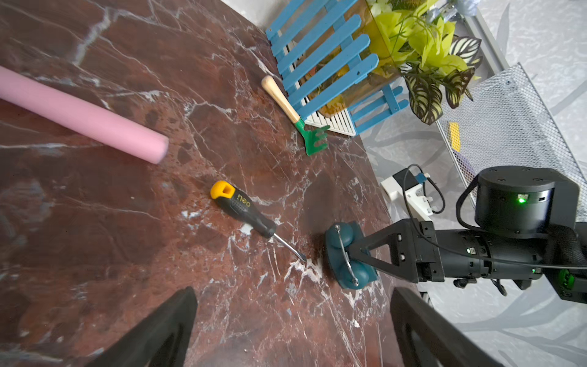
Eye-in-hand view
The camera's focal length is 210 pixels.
- deeper object, the spot at (386, 224) vs the spot at (79, 102): The spot at (386, 224).
- the spot at (289, 128) depth: 38.5 cm.
- the spot at (527, 169) z-depth: 22.9 cm.
- the spot at (437, 250)-the spot at (445, 341) closer to camera: The spot at (445, 341).
- the spot at (104, 347) z distance from camera: 13.1 cm.
